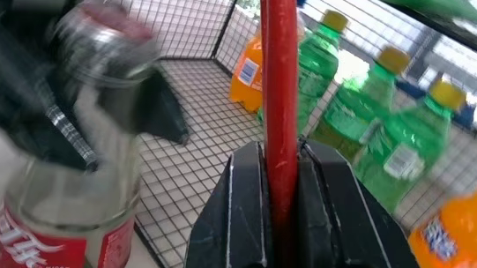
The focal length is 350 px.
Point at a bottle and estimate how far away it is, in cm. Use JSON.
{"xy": [407, 144], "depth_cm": 30.9}
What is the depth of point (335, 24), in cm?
37.2
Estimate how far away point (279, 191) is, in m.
0.070
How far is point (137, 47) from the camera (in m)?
0.117
